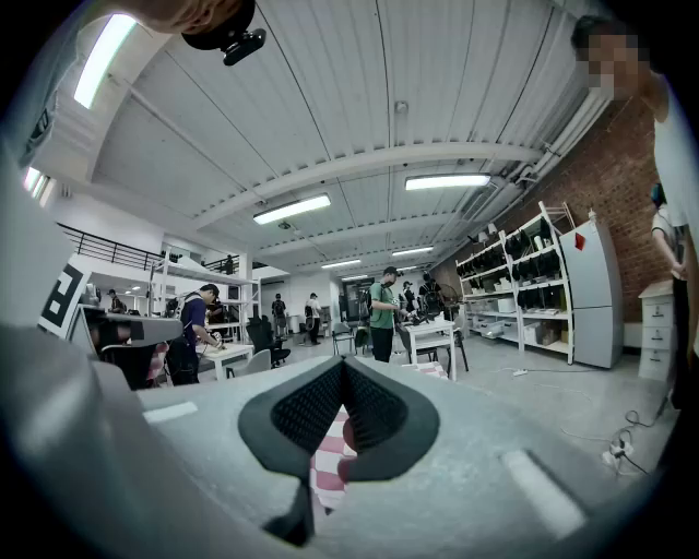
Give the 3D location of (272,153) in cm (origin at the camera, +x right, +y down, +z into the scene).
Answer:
(-83.9, -135.6, 149.4)

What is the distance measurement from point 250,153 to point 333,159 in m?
0.96

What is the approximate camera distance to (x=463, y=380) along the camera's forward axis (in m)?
1.64

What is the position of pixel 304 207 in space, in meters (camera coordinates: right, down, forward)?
(-0.572, -0.877, 2.032)

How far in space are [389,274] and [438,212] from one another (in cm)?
212.8

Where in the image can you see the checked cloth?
(329, 459)

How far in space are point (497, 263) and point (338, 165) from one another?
10.649 ft

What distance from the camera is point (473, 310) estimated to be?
3336 mm

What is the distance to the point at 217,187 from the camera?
1747 mm

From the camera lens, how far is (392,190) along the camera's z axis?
2.41 meters

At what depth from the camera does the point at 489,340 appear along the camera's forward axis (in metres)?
2.66

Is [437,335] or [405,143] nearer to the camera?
[405,143]

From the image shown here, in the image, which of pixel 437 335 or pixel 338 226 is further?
pixel 338 226

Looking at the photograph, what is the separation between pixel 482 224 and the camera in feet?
10.87

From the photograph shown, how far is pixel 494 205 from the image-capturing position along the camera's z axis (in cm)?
237.8

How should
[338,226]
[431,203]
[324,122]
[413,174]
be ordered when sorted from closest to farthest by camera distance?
1. [324,122]
2. [413,174]
3. [431,203]
4. [338,226]

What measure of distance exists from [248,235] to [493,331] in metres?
5.32

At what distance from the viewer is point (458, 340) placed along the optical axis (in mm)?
1925
